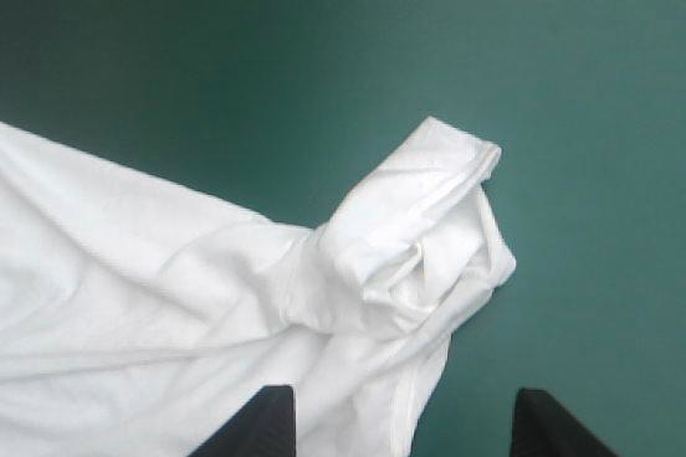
Q1. which way to nudge the arm for the T-shirt at 138,323, left or right
Tell me briefly.
A1. Easy: left.

Q2. depth of the T-shirt at 138,323
Tell me briefly.
A2. 34.4 cm.

